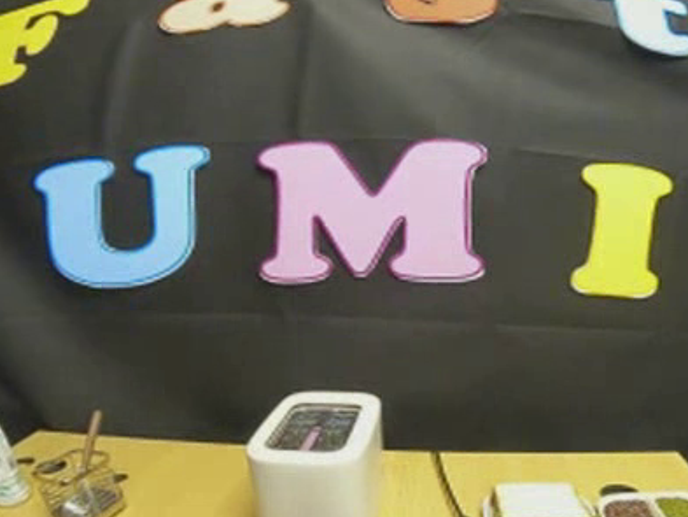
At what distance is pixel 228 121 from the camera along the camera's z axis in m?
0.858

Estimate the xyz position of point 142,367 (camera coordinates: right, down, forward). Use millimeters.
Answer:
(-380, 203, 923)

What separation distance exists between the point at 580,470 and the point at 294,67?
859mm

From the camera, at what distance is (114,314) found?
922 millimetres

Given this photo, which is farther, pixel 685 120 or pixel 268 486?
pixel 685 120

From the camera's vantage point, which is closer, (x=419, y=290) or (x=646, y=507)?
(x=646, y=507)

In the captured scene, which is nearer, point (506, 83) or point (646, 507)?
point (646, 507)

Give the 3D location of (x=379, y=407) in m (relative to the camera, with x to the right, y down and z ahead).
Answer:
(0.042, 0.206, 0.627)

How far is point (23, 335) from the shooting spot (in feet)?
3.082

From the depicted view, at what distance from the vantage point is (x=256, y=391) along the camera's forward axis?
898 mm

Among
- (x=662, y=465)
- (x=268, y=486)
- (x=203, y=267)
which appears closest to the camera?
(x=268, y=486)

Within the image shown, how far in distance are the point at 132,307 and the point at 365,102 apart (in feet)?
1.844

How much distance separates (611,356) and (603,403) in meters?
0.101

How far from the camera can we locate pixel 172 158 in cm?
87.7

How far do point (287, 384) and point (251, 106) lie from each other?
1.821ft

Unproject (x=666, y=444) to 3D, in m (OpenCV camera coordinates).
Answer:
(0.611, 0.359, 0.810)

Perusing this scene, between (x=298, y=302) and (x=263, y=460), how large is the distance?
419mm

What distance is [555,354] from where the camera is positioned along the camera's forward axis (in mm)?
825

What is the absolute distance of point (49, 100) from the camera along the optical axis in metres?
0.879

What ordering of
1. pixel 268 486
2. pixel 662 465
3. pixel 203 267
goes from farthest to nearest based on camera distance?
pixel 203 267 > pixel 662 465 > pixel 268 486

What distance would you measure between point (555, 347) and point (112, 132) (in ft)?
2.979

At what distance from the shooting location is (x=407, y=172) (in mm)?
831

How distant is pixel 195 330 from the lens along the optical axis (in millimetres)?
902
